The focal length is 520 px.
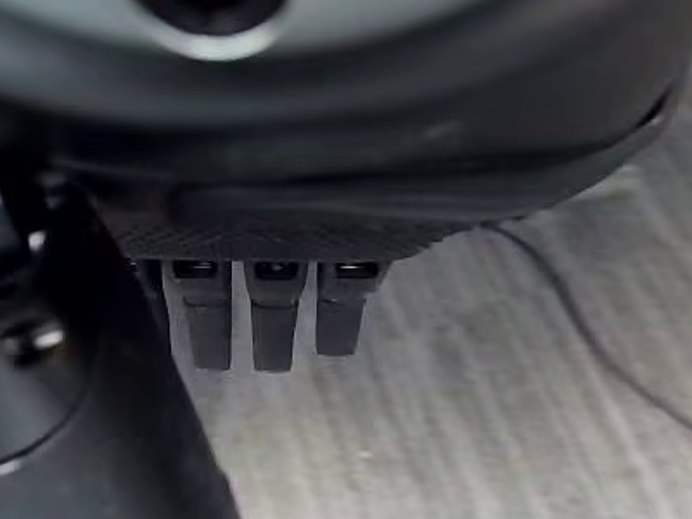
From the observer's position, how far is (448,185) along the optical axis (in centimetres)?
6.5

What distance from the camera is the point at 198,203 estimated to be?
0.206 feet

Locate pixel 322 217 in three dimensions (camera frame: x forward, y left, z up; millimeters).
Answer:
(71, 3, 6)

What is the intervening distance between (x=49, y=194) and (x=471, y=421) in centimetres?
62.7

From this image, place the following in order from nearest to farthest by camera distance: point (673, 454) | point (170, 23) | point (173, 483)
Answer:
point (170, 23)
point (173, 483)
point (673, 454)

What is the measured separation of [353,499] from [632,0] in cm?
62.1

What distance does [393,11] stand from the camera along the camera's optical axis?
0.047 meters

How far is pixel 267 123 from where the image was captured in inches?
2.00

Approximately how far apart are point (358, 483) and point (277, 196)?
1.988ft

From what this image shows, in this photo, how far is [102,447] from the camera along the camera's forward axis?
0.055 metres

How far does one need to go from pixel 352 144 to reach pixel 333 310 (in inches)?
4.13

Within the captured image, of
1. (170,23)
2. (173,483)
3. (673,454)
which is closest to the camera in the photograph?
(170,23)

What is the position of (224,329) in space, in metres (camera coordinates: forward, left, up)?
(0.154, 0.037, -0.021)

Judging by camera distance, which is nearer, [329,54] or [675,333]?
[329,54]

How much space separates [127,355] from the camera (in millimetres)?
59

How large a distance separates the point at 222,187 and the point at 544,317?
0.659 m

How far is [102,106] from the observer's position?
4.5cm

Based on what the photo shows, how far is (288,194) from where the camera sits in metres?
0.062

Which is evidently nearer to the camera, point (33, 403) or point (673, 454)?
point (33, 403)

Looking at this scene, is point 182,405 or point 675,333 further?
point 675,333

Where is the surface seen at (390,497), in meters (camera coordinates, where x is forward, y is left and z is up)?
(0.593, -0.052, -0.276)

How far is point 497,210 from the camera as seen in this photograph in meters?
0.072

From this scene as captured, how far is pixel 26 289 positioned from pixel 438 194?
48mm
